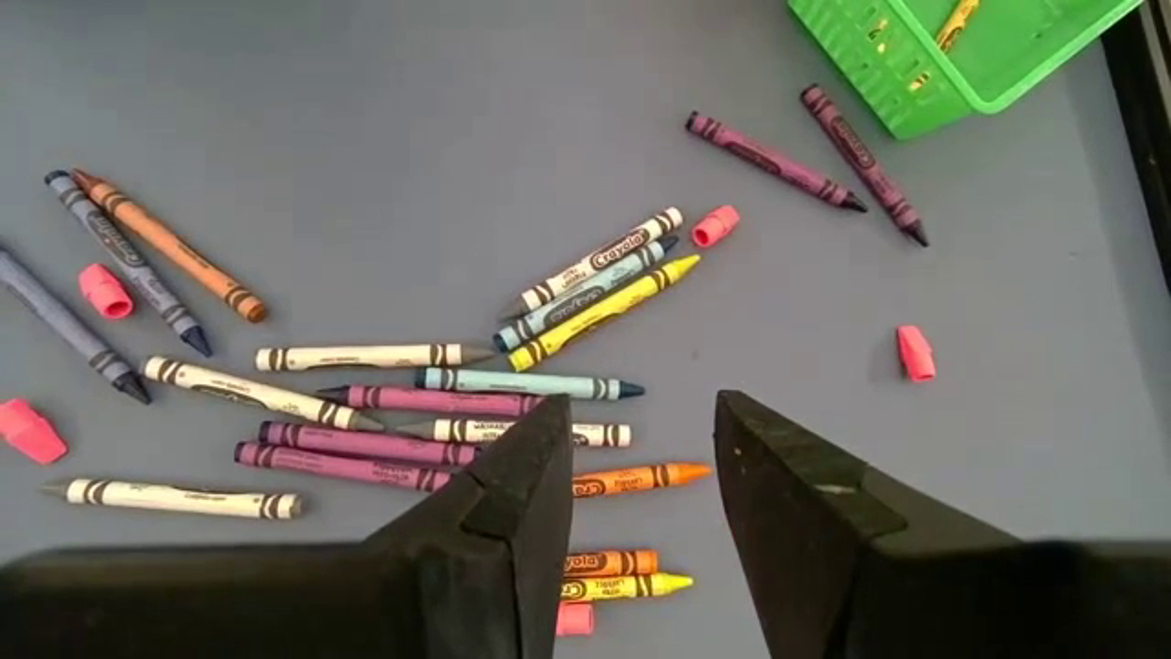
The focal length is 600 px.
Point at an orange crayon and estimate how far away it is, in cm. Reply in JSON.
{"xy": [103, 193], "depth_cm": 22.7}
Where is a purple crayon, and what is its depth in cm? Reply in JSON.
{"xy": [824, 110], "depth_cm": 27.3}
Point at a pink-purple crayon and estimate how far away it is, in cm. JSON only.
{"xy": [368, 445], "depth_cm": 22.5}
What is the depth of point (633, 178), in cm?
26.3
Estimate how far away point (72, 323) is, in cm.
21.9
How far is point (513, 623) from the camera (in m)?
0.062
